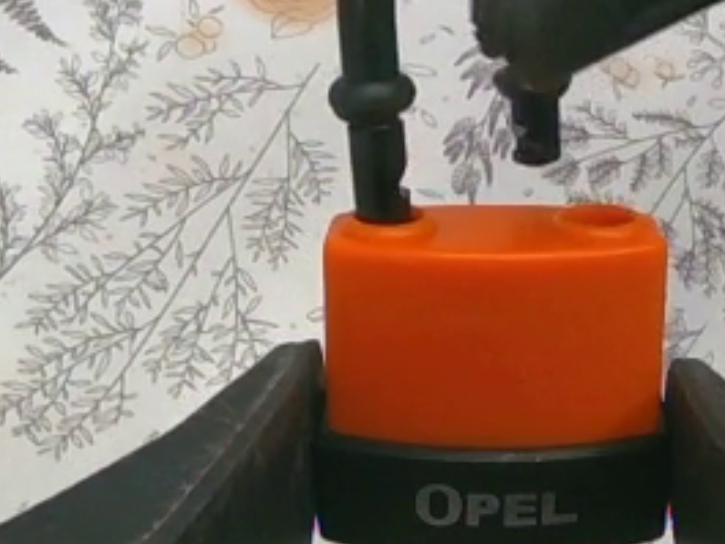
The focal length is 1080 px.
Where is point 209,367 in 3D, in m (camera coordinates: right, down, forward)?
(-0.045, 0.029, 0.333)

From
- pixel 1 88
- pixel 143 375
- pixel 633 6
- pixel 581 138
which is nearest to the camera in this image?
pixel 633 6

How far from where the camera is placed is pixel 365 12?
0.124 m

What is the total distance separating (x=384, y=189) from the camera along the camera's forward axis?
0.425 ft

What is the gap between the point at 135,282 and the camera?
33.7 centimetres

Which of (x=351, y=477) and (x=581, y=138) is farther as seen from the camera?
(x=581, y=138)

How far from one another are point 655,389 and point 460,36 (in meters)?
0.279

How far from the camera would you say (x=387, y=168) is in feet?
0.423

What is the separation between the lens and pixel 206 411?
120mm

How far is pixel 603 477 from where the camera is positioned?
5.12 inches

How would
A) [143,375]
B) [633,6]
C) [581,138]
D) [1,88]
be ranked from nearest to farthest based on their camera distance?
[633,6] < [143,375] < [1,88] < [581,138]

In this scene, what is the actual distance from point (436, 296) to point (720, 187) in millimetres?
299

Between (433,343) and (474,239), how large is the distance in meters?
0.013

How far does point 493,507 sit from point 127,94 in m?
0.258

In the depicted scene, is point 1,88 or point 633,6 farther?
point 1,88

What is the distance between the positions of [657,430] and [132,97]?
0.262 m

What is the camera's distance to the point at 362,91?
12.5 cm

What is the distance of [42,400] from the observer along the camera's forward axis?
320 mm

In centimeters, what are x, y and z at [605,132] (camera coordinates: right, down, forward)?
(9.1, -5.2, 39.1)

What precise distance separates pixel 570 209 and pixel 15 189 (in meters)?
0.243

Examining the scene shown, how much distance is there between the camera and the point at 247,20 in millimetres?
376

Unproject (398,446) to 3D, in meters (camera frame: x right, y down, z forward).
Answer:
(0.005, 0.021, 0.132)

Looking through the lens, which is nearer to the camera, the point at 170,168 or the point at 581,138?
the point at 170,168
